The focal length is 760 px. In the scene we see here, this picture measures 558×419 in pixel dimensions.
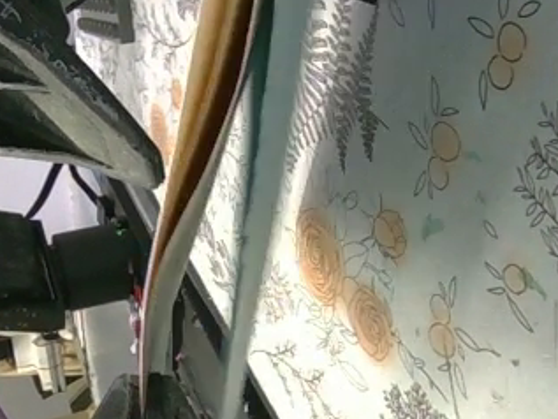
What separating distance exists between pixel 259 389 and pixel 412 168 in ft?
0.667

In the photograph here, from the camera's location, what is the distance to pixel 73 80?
0.182 meters

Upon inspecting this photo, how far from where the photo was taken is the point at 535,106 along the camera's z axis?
0.191 metres

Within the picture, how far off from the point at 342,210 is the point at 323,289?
4.3 centimetres

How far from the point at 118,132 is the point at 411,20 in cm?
9.4

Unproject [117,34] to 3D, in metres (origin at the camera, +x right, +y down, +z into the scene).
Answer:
(-0.110, -0.117, 0.516)

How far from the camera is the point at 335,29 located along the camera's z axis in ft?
0.883

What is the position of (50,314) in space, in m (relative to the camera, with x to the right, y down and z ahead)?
(-0.169, 0.077, 0.541)

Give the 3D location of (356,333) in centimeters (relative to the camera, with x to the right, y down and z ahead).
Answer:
(2.8, 4.7, 29.1)

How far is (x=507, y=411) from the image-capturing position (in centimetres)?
21.8

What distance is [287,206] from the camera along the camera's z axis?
1.076 feet

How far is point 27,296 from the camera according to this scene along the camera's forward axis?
1.722 feet

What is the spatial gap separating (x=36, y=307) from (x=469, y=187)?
39.4 centimetres

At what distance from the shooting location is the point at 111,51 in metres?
0.574

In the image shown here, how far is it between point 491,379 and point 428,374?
3.1cm

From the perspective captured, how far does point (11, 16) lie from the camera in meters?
0.179

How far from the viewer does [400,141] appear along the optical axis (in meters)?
0.245

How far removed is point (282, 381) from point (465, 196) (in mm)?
179
